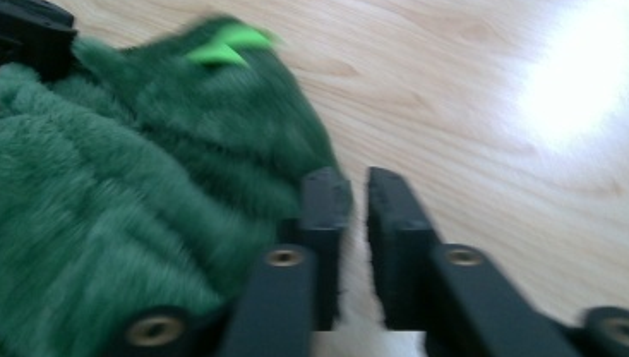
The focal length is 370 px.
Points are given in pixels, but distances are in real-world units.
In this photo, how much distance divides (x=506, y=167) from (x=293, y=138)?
86mm

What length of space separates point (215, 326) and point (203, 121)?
106 mm

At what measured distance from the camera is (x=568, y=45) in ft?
0.61

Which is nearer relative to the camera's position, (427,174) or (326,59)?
(427,174)

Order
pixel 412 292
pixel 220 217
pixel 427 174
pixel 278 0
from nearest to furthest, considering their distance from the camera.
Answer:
pixel 412 292 → pixel 220 217 → pixel 427 174 → pixel 278 0

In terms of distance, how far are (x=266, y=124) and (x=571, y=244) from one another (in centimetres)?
12.0

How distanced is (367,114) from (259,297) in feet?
0.40

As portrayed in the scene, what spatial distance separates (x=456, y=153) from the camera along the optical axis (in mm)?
153

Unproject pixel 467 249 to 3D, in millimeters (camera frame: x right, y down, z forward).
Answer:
(30, 14, 73)

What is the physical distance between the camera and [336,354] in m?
0.12

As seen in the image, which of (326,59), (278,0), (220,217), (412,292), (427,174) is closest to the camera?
(412,292)

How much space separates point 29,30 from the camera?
14.4 centimetres

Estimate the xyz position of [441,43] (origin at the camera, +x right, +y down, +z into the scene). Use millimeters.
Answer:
(66, -70, 192)

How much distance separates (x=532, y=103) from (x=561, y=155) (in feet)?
0.10

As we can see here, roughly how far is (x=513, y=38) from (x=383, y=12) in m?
0.07

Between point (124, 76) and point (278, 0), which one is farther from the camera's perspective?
point (278, 0)

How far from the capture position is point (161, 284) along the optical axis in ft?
0.31

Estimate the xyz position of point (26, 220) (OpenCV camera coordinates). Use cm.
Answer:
(-7.9, 1.1, 10.3)

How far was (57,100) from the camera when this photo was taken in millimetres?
149

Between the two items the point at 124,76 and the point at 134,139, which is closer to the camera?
the point at 134,139

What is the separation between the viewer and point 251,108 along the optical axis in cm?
15.4

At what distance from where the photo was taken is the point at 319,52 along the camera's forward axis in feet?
0.64

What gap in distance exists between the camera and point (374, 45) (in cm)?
19.5
